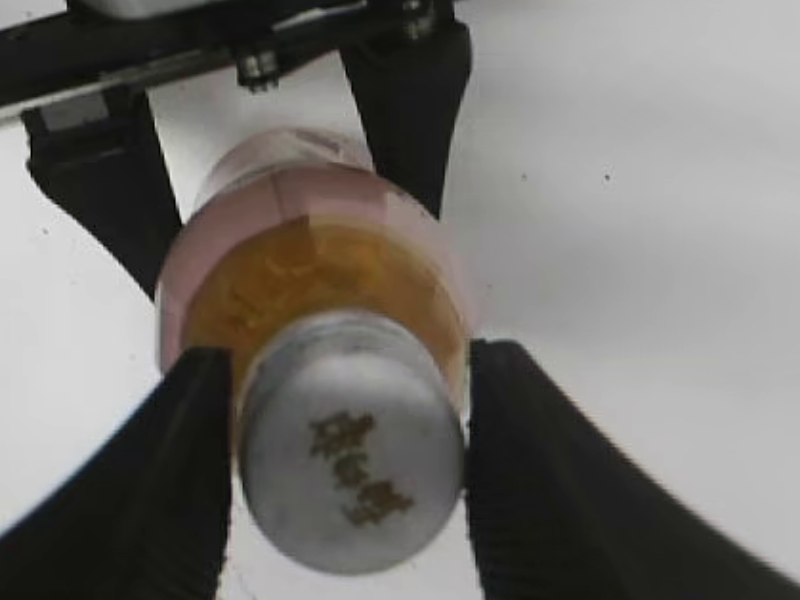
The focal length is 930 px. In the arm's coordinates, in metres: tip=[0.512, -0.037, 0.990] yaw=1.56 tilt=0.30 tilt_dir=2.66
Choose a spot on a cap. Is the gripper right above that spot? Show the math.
Cap: at (352, 444)
Where the gripper would land: (352, 415)
Offset right in the image ≈ -0.001 m
Offset up in the image ≈ -0.001 m
Image right, in the arm's axes = (cos(yaw), sin(yaw)) = (cos(1.56), sin(1.56)) = (0.011, 1.000)
Image up, in the arm's axes = (-sin(yaw), cos(yaw)) = (-1.000, 0.011)
Move = offset right × image right + offset up × image up = -0.001 × (0.011, 1.000) + (-0.001) × (-1.000, 0.011) = (0.001, -0.001) m
New position = tip + move = (0.512, -0.037) + (0.001, -0.001) = (0.513, -0.038) m
Distance to move = √(0.001² + (-0.001)²) = 0.001 m
Lined up (within 0.02 m)? 0.001 < 0.02, so yes
